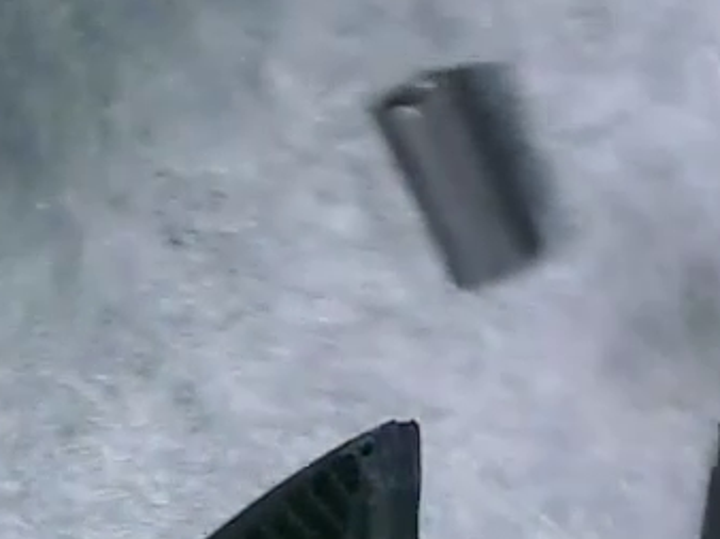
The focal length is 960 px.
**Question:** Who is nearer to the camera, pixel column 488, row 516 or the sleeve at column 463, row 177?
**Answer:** The sleeve at column 463, row 177.

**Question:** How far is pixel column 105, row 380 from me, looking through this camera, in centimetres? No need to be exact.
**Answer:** 21 centimetres.

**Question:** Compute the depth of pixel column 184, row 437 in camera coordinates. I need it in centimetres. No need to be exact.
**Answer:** 21 centimetres.

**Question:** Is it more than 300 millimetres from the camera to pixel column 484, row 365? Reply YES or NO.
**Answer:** NO.

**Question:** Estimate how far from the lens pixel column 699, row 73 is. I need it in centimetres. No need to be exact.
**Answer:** 16 centimetres.

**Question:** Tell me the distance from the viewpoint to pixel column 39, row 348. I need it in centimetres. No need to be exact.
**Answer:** 20 centimetres.

